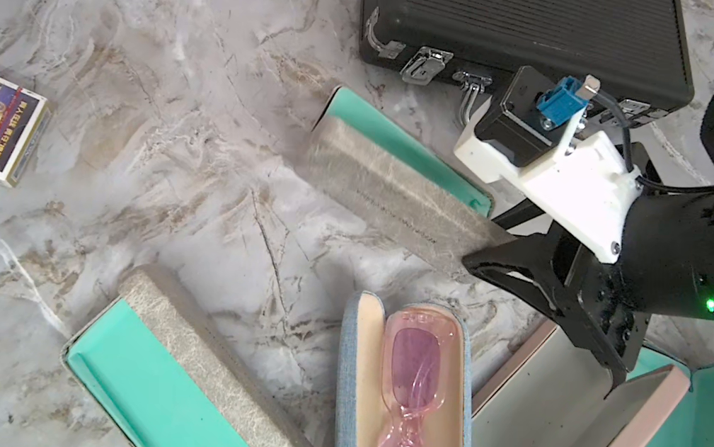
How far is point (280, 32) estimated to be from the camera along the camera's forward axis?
392 millimetres

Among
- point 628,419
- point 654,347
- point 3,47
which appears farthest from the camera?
point 654,347

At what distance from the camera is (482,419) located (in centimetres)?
39.1

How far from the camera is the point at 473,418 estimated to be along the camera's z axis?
0.380 metres

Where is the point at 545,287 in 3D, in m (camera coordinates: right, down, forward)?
(0.092, 0.030, 0.266)

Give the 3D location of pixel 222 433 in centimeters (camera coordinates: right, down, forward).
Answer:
(-9.2, 13.1, 31.1)

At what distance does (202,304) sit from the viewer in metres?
0.323

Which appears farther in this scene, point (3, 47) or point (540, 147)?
point (3, 47)

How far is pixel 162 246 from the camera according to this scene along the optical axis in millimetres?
320

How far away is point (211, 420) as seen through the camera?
309 millimetres

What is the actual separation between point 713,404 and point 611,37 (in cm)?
28.5

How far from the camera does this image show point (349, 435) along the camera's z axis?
0.297 metres

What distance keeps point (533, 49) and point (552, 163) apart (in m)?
0.201

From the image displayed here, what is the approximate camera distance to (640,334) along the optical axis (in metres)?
0.280

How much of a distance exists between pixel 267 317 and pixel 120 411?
0.112 metres

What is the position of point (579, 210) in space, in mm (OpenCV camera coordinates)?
(102, -6, 250)

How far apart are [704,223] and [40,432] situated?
1.190ft

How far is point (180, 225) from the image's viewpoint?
327 mm

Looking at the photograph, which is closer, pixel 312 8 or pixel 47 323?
pixel 47 323

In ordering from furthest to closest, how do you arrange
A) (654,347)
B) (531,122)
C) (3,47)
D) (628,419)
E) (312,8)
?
(654,347) > (312,8) > (628,419) > (3,47) > (531,122)

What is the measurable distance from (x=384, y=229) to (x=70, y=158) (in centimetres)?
23.0

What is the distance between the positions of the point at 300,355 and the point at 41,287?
182 millimetres
